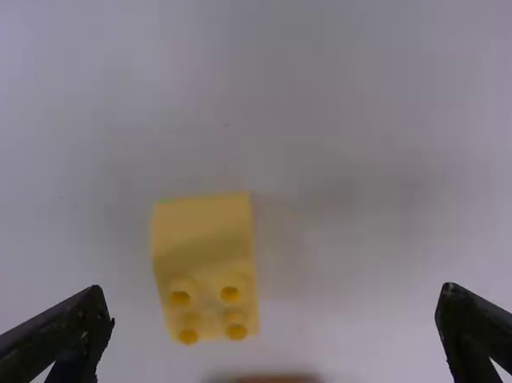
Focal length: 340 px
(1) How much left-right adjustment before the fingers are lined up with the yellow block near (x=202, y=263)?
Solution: left 2.0 centimeters
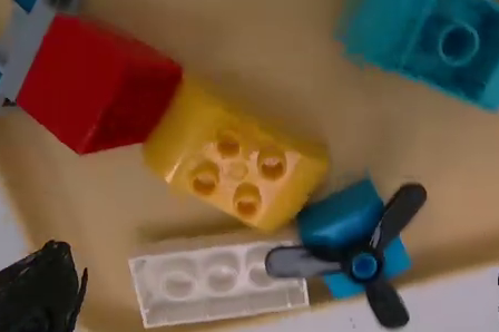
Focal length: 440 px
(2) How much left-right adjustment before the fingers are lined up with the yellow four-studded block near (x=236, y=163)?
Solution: left 1.7 centimeters
